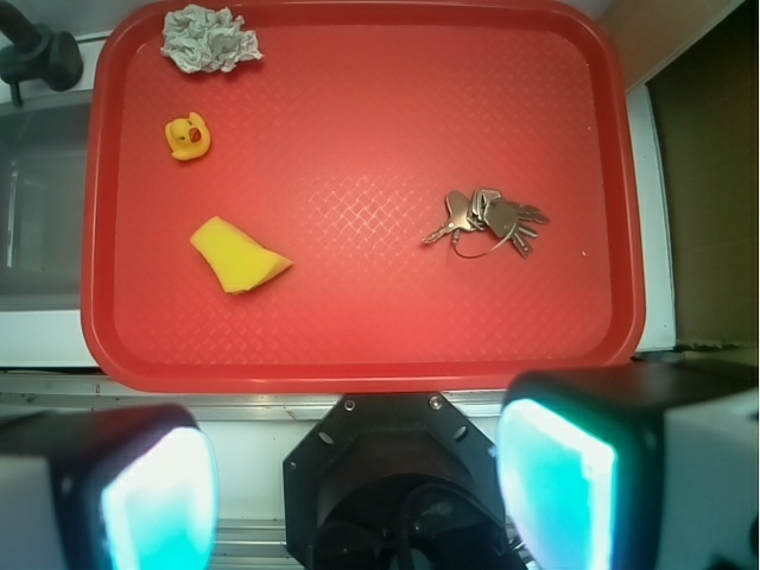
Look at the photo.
will need to grip the sponge, how wide is it
A) 0.059 metres B) 0.037 metres
Answer: B)
Whats the length of the sponge
A) 0.058 metres B) 0.104 metres
Answer: A)
What's the minimum gripper opening that fits around the duck?
A) 0.031 metres B) 0.053 metres
Answer: A)
Any idea how far the paper wad at (210, 39) is from the keys at (487, 221)?
A) 0.343 metres B) 0.234 metres C) 0.160 metres D) 0.503 metres
Answer: B)
